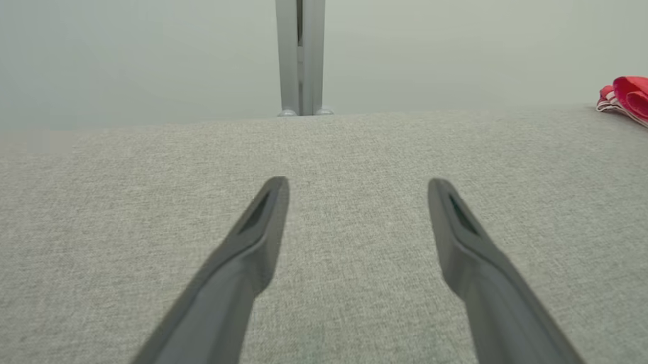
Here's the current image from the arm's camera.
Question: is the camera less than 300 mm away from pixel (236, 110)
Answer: No.

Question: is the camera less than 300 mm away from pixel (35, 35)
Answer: No.

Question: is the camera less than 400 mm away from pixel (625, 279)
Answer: Yes.

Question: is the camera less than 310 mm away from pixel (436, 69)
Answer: No.

